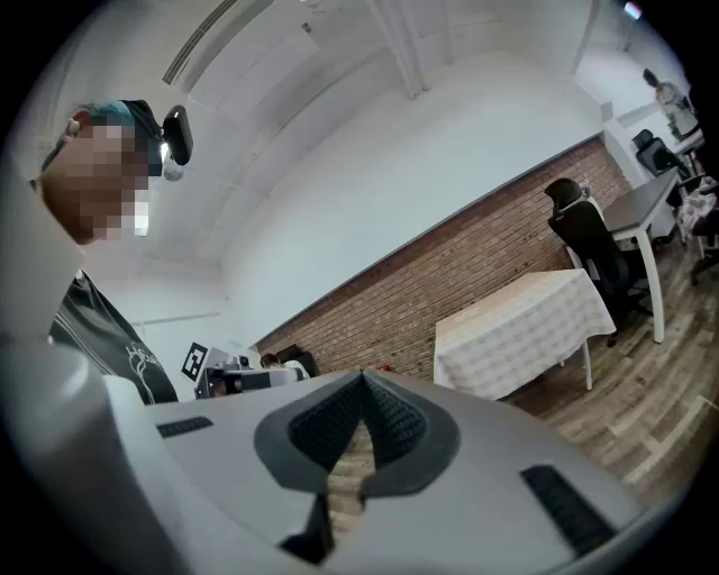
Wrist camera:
[request] Depth reading at the spot at (210, 289), in m? No need to be exact. Number only.
[reply] 2.4
[request] Compare the depth of the spot at (439, 340) and the spot at (349, 185); which is closer to the camera?
[reply] spot at (439, 340)
[request] Depth to the spot at (303, 207), please. Use m. No need to be exact. Number only.
[reply] 1.8
[request] How far off is the spot at (461, 362) from whoever took this picture, in m? No need to be exact. Number only.
[reply] 0.7
[request] Is the separation between the spot at (442, 285) and the camera under 3 m?
[reply] yes
